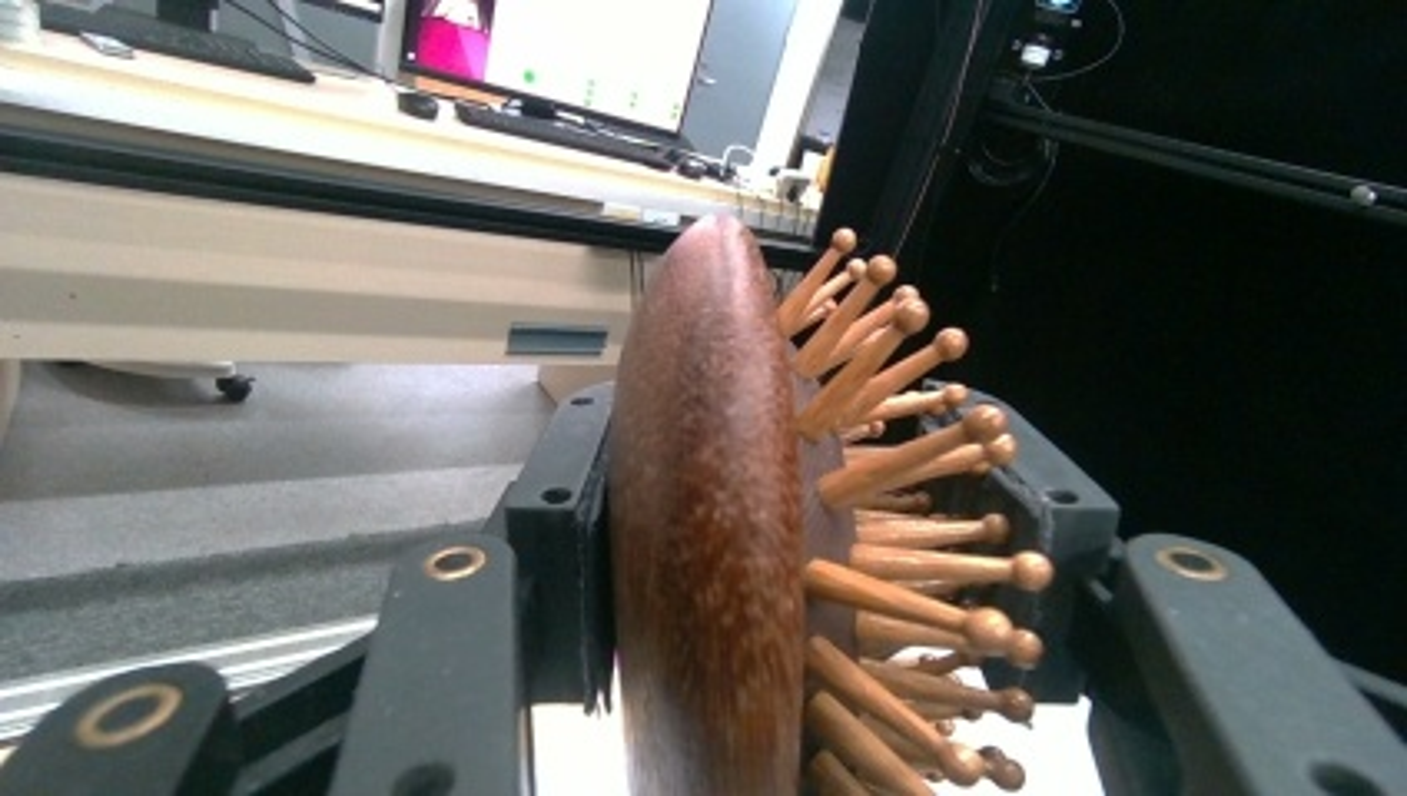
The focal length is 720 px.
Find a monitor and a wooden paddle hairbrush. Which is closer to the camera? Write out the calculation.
Monitor: at (598, 58), depth ≈ 152.2 cm
Wooden paddle hairbrush: at (794, 572), depth ≈ 7.0 cm
Compare the depths: 7.0 < 152.2
Answer: wooden paddle hairbrush
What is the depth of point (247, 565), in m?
1.197
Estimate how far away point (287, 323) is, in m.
1.183
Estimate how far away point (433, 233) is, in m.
1.218
